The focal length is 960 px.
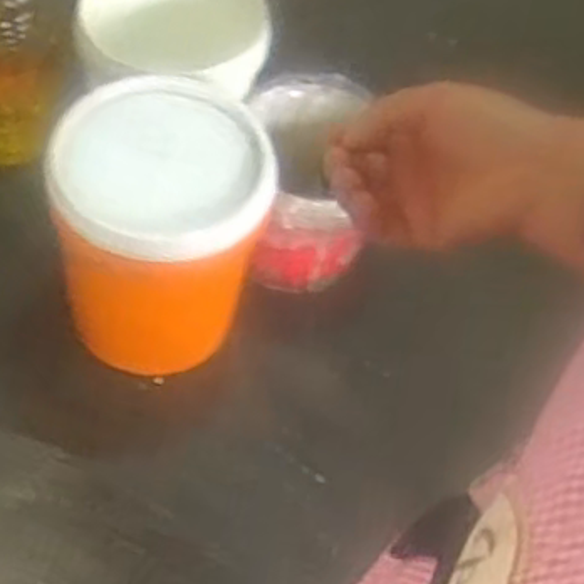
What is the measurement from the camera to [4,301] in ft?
5.375

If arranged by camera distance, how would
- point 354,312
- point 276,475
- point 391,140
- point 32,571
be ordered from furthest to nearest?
point 354,312 > point 276,475 > point 32,571 > point 391,140

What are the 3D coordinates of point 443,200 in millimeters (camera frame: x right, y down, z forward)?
(73, -46, 485)

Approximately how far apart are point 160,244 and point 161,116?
212 mm

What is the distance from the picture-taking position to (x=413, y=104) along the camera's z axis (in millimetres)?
486

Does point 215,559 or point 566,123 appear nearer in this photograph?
point 566,123

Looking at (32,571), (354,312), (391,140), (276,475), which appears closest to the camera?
(391,140)

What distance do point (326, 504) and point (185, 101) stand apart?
609 mm

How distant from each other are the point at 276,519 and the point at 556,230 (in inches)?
38.78

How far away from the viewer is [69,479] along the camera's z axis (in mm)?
1376

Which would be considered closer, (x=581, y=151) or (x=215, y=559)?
(x=581, y=151)

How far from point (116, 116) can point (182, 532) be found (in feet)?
1.933

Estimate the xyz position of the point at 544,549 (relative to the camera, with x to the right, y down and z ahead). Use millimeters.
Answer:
(65, 67, 270)

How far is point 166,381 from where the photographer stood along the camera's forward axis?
5.175ft

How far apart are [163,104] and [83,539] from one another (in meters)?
0.615

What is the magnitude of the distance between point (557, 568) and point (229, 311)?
123.0 centimetres

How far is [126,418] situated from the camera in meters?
1.543

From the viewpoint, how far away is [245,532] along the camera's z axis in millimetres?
1379

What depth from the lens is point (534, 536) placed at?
10.90 inches

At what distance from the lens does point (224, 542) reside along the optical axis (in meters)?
1.368

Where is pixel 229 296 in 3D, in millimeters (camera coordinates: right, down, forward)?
(-96, 6, 1455)

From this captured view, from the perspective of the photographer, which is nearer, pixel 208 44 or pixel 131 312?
pixel 131 312

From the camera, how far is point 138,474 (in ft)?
4.616
